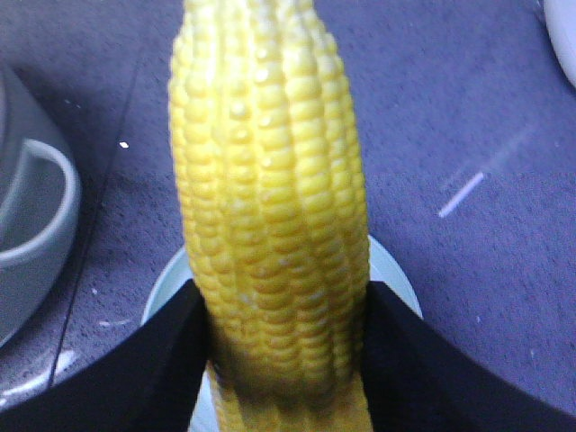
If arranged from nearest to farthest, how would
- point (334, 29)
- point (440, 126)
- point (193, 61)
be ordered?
point (193, 61), point (440, 126), point (334, 29)

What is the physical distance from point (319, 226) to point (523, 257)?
35.0 cm

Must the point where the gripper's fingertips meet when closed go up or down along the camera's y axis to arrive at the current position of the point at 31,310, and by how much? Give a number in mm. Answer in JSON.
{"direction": "down", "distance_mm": 42}

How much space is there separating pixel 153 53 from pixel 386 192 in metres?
0.260

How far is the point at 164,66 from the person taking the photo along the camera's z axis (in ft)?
1.426

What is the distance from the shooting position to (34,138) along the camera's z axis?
25.3 cm

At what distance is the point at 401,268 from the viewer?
371 millimetres

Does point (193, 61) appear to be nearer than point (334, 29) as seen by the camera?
Yes

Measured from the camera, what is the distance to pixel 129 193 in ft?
1.228

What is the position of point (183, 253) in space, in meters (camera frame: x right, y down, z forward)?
(-0.075, 0.037, 0.325)

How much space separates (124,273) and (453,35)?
0.409 m

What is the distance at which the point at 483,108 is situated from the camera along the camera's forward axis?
1.479 feet

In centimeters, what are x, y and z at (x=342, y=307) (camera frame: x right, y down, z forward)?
(1.3, 2.6, 10.9)

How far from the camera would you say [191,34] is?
0.089 meters

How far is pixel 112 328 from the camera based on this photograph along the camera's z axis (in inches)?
12.93

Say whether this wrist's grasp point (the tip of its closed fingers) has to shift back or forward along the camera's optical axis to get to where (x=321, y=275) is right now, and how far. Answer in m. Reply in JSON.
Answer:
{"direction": "back", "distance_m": 0.018}

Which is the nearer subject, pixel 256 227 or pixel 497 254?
pixel 256 227

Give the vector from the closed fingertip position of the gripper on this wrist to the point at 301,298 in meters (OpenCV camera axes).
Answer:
(0.003, -0.008, -0.018)

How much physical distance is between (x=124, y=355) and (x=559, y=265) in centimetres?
40.3

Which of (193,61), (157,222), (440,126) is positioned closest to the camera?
(193,61)

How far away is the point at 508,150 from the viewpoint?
17.00 inches

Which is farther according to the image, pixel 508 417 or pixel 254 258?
pixel 254 258

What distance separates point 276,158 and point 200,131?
0.017 m

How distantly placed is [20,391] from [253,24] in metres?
0.325

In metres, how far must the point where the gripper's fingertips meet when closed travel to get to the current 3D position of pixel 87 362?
0.256

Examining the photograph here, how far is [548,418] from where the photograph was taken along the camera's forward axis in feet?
0.206

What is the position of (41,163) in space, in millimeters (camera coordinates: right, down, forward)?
(-136, -21, 252)
